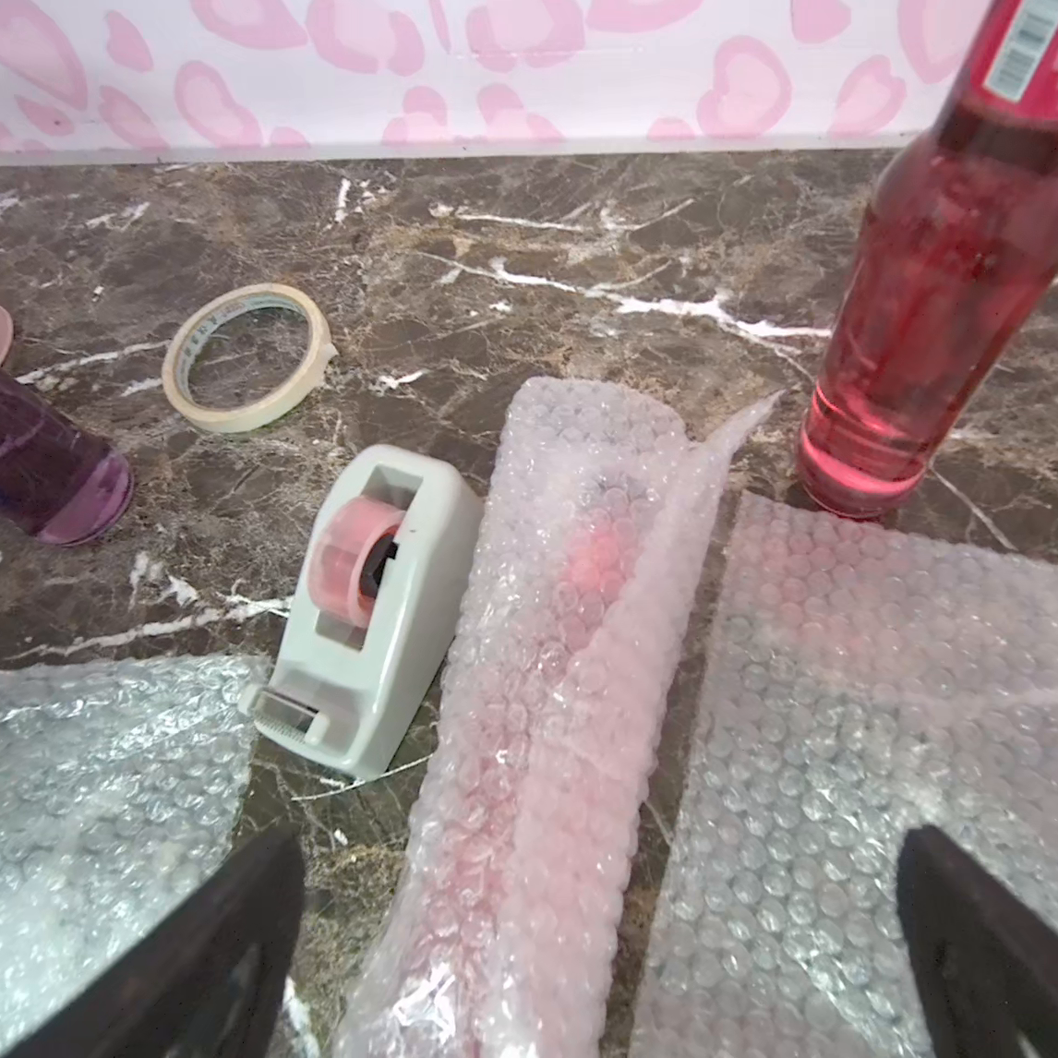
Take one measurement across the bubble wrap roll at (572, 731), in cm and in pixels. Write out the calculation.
True size ≈ 7.3 cm
Opposite edges: (443, 697), (654, 754)
Size in the image = √((654 − 443)² + (754 − 697)²) = 219 px
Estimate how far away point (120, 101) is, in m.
0.458
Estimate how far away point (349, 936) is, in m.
0.227
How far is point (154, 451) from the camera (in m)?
0.334
